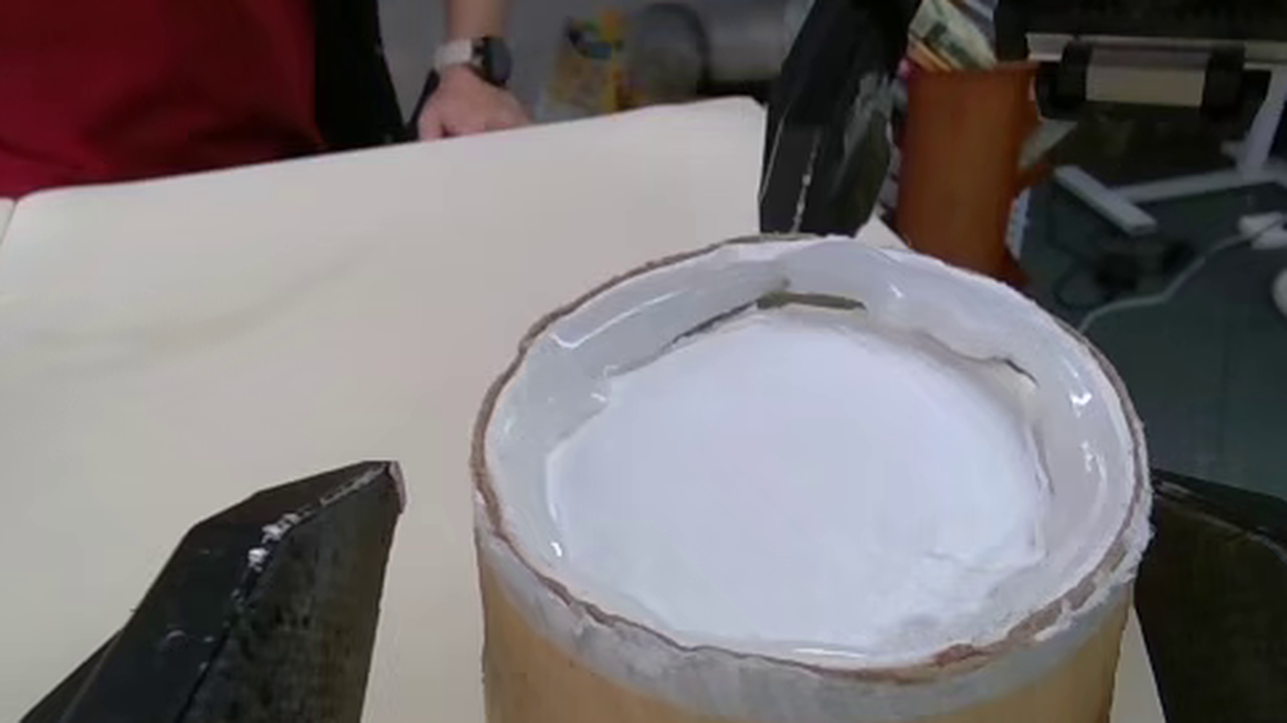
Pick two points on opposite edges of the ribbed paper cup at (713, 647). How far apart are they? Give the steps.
Physical size ≈ 4.4 cm
Edge pixels: (485, 647), (1118, 647)
Size in the image = 1118 - 485 = 633 px
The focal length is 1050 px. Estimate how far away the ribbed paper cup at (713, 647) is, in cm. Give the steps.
Distance = focal length · physical size / size in the image = 1050 · 4.4 / 633 = 7.3 cm
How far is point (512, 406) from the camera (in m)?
0.09
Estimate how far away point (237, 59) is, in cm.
76.6
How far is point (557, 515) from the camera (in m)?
0.07
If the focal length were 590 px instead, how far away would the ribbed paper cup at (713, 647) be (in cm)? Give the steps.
Distance = focal length · physical size / size in the image = 590 · 4.4 / 633 = 4.1 cm
